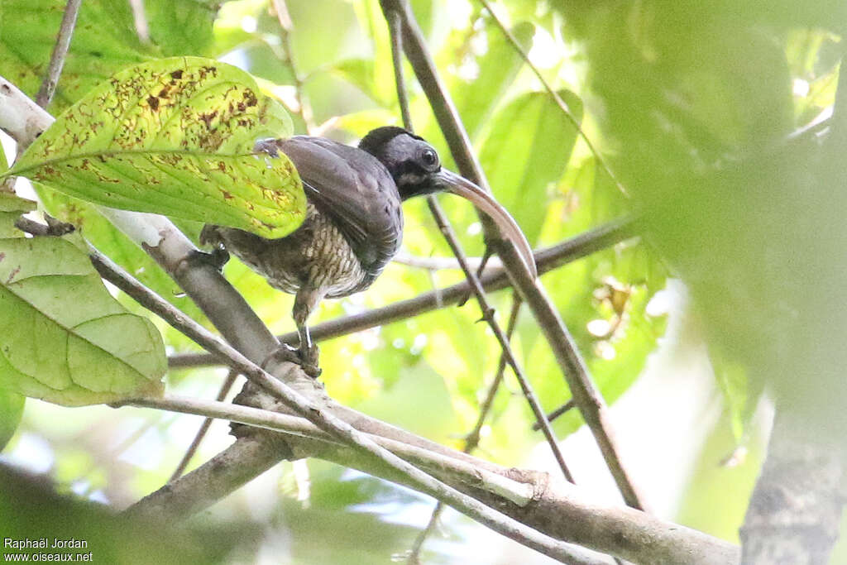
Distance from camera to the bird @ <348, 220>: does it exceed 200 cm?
no
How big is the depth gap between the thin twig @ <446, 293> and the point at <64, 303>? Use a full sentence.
The distance from the camera to the thin twig @ <446, 293> minus the distance to the point at <64, 303> comes out to 32.5 cm.
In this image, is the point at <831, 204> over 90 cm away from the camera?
no
